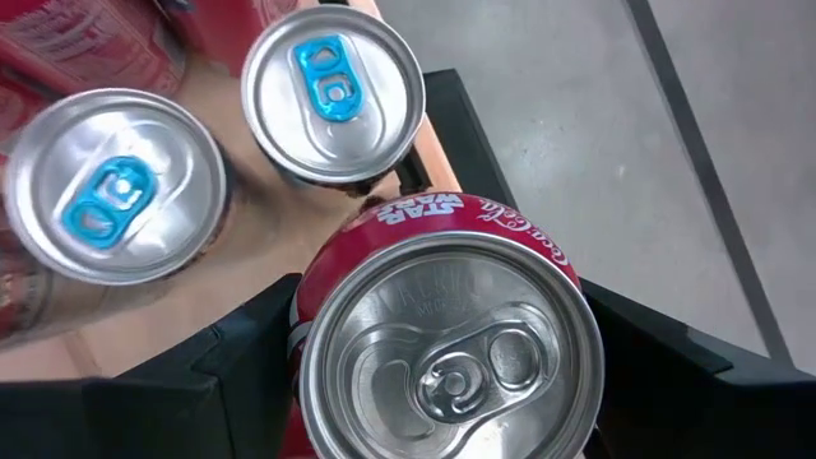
Prompt: tcp to the red can @ (219, 24) along the approach axis, how far
Response: About 10 centimeters.

Prompt: How far in front of the tool tip does the silver lid @ (333, 87) sit along the gripper's axis, ignoring sideways offset?
Response: 3 centimeters more.

Prompt: Relative to the hand, does the silver lid @ (333, 87) fall on the left or right?
Response: Looks like left.

Prompt: Could you tell me the side and height adjustment to line the gripper up with the red can @ (219, 24)?
Response: 9 centimeters to the left and 7 centimeters up, roughly.

